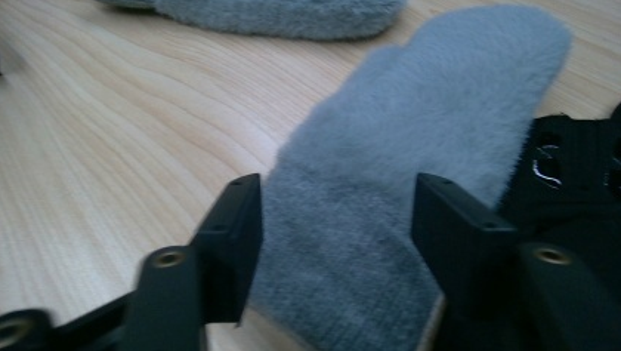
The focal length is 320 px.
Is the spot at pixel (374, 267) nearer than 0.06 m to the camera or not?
no

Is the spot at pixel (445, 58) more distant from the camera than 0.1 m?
yes

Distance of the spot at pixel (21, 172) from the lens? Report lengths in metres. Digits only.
0.169

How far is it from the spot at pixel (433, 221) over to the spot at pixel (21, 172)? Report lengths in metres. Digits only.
0.204

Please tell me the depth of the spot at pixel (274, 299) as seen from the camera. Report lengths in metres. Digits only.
0.112

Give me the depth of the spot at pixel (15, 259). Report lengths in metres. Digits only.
0.145

